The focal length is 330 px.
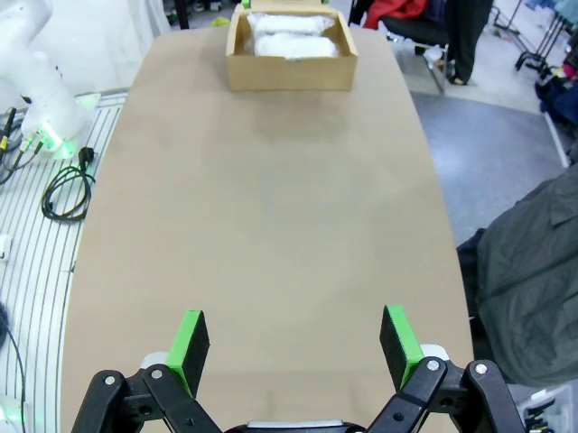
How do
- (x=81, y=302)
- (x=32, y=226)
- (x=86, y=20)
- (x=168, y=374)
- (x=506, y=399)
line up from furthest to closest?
1. (x=86, y=20)
2. (x=32, y=226)
3. (x=81, y=302)
4. (x=168, y=374)
5. (x=506, y=399)

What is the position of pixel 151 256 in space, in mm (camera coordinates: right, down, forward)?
(-202, 49, 451)

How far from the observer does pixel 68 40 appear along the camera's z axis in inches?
52.91

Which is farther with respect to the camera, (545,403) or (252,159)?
(545,403)

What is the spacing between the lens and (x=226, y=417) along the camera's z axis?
14.00 inches

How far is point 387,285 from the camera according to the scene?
44.1 cm

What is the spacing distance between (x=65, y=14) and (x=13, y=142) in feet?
3.48

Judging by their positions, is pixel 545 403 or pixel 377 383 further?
pixel 545 403

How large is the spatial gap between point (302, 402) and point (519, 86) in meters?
3.12

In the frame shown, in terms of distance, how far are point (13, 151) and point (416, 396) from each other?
109.7 cm

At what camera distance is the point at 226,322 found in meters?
0.41

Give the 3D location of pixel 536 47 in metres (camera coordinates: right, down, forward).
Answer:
(2.875, -2.053, 2.628)

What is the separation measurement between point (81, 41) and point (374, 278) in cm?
194.3

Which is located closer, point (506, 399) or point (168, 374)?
point (506, 399)

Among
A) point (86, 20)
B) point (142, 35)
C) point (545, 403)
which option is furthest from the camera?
point (142, 35)

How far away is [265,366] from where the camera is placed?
1.275 feet

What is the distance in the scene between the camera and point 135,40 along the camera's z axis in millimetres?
1499

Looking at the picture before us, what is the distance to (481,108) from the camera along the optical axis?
1991mm

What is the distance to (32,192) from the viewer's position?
0.66 m

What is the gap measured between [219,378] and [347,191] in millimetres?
332

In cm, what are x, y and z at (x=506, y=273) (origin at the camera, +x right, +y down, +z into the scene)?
(40.5, 9.4, 51.4)

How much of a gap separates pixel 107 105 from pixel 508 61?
131.36 inches

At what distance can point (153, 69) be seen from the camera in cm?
65.1
